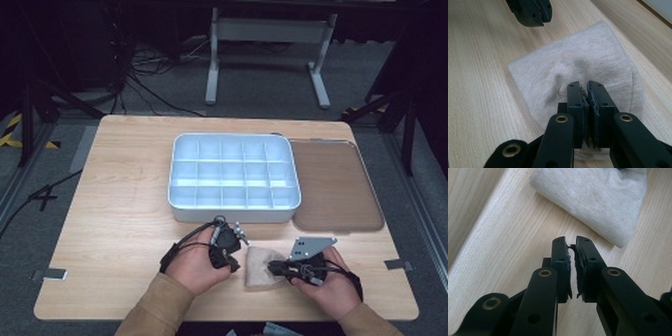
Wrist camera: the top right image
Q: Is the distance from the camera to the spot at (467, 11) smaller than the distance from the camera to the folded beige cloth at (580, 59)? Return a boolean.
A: False
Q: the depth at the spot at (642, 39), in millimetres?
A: 142 mm
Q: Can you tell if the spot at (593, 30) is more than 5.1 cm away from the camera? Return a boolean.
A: True
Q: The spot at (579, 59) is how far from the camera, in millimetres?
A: 94 mm
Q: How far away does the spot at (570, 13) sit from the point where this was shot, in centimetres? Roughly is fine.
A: 17 cm
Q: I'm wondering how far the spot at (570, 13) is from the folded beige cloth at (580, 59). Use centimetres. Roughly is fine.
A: 10 cm
